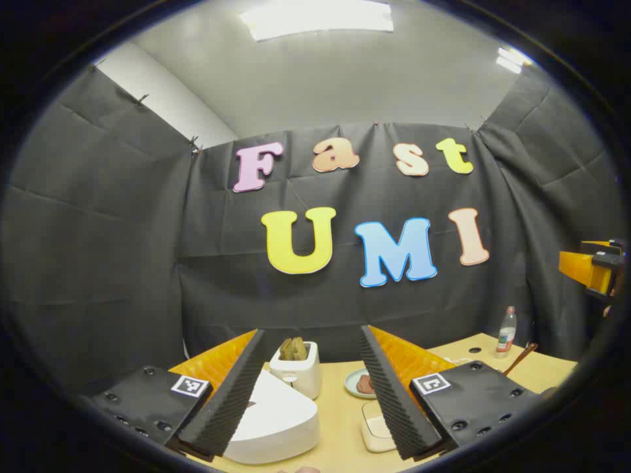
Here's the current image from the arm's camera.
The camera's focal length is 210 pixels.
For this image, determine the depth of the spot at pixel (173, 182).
Maybe 106.9 centimeters.
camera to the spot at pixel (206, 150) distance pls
Estimated at 128.1 centimeters.
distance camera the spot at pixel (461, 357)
56.1 centimeters from the camera.
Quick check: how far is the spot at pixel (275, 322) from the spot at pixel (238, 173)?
I get 96.2 centimeters.
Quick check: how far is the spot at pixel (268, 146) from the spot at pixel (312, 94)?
It comes to 178.3 centimeters.
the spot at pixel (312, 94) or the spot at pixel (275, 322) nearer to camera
The spot at pixel (275, 322) is nearer the lens.
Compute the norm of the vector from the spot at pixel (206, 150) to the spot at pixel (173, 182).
I'd say 40.3 centimeters.
